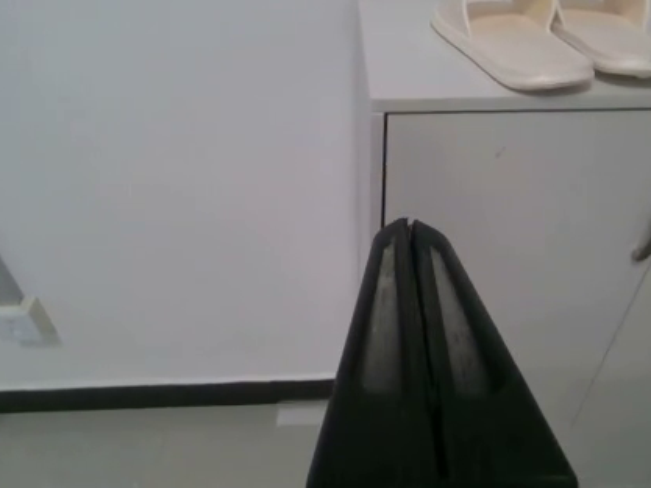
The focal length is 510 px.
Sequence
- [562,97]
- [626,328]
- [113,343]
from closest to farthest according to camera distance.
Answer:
[562,97]
[626,328]
[113,343]

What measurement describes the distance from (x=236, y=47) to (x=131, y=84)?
0.12m

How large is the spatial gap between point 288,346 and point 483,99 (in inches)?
21.83

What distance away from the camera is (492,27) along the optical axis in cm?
34.3

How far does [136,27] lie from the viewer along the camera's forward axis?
19.87 inches

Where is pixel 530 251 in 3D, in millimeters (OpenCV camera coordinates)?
(151, 6, 364)

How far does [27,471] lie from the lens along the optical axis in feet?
2.58

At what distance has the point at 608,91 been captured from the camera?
0.30 metres

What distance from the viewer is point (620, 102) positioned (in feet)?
0.97

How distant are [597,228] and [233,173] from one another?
39.0 cm

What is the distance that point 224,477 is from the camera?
0.76 metres

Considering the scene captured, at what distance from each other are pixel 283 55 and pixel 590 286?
360 mm

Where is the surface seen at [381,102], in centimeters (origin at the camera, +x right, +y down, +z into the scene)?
(3.2, -8.1, 29.0)

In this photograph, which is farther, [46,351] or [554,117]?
[46,351]

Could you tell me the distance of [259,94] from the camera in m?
0.54

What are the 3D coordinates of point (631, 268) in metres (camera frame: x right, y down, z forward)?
(0.239, 0.019, 0.377)

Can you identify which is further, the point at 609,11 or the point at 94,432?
the point at 94,432

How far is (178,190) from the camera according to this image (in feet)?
1.99

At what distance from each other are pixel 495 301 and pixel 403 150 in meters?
0.16

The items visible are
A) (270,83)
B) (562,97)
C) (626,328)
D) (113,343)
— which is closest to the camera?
(562,97)

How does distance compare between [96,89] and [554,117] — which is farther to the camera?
[96,89]

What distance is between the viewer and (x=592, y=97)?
294 millimetres

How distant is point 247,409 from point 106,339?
0.800 feet
